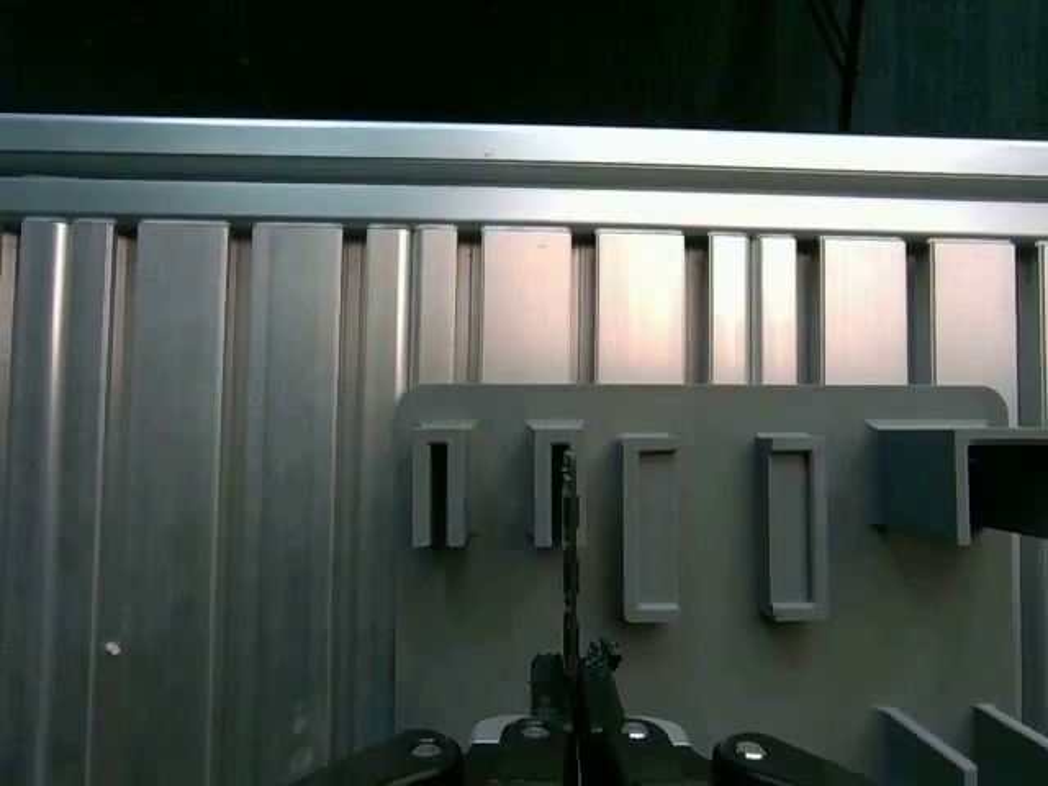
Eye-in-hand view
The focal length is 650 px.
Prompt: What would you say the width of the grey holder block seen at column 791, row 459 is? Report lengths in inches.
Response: ~0.8 inches

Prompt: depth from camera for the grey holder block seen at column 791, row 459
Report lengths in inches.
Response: ~8.3 inches

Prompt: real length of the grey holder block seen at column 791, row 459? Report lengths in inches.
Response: ~2.3 inches

